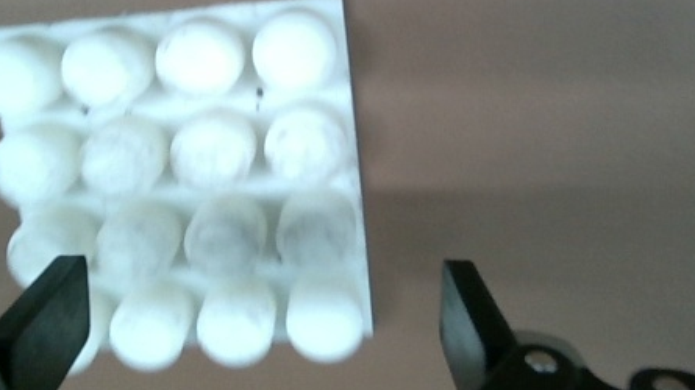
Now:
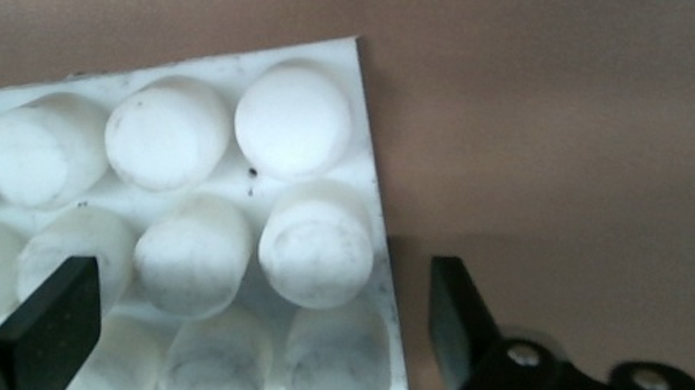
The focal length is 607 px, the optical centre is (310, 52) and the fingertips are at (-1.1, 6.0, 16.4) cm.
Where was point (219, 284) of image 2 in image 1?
[234, 169]
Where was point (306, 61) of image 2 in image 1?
[305, 9]
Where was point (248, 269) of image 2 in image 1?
[254, 161]
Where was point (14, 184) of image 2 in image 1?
[85, 89]
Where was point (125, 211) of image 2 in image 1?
[161, 119]
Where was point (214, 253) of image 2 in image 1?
[231, 147]
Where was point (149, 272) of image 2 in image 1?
[183, 157]
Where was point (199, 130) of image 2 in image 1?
[225, 54]
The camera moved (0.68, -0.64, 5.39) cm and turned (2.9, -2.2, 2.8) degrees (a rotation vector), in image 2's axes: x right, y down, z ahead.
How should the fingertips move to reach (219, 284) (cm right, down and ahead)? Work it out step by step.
Same point in image 1: (234, 169)
Lens distortion: small
Without the rotation = (234, 169) rotated by (-2.9, 2.2, -2.8) degrees = (263, 204)
Parallax in y = 204 − 284 = -80 px
Pixels from centre = 204 − 52 = 152 px
Depth = (focal length × move down − pixels from centre × move ahead) / parallax = (607 × (-0.64) − 152 × 5.39) / (-80) = (-388.48 − 819.28) / (-80) = -1207.76 / (-80) = 15.1 cm
Right of the camera = (x − centre x) × depth / focal length = (219 − 310) × 15.1 / 607 = -2.3 cm
Down from the camera = (y − centre y) × depth / focal length = (284 − 52) × 15.1 / 607 = 5.8 cm
Offset = (right, down, depth) − fingertips = (-2.3, 5.8, 15.1) − (-1.1, 6.0, 16.4) = (-1.2, -0.2, -1.3) cm
Between the fingers? yes
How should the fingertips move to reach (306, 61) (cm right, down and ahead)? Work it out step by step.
Same point in image 1: (305, 9)
Lens distortion: small
Without the rotation = (305, 9) rotated by (-2.9, 2.2, -2.8) degrees = (327, 40)
Parallax in x = 327 − 306 = 21 px
Pixels from centre = 327 − 310 = 17 px
Depth = (focal length × move right − pixels from centre × move ahead) / parallax = (607 × 0.68 − 17 × 5.39) / 21 = (412.76 − 91.63) / 21 = 321.13 / 21 = 15.3 cm
Right of the camera = (x − centre x) × depth / focal length = (306 − 310) × 15.3 / 607 = -0.1 cm
Down from the camera = (y − centre y) × depth / focal length = (61 − 52) × 15.3 / 607 = 0.2 cm
Offset = (right, down, depth) − fingertips = (-0.1, 0.2, 15.3) − (-1.1, 6.0, 16.4) = (1.0, -5.8, -1.1) cm
Between the fingers? no
